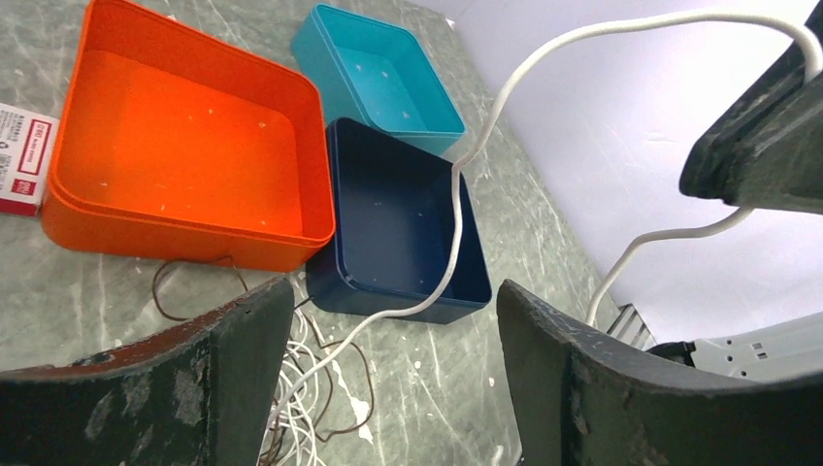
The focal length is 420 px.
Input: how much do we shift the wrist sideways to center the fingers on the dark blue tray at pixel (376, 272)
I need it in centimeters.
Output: 3.0 left
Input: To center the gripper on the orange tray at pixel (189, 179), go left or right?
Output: left
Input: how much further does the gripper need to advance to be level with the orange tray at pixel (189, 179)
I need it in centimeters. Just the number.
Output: 16.8
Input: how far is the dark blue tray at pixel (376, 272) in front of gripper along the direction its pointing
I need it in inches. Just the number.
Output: 6.3
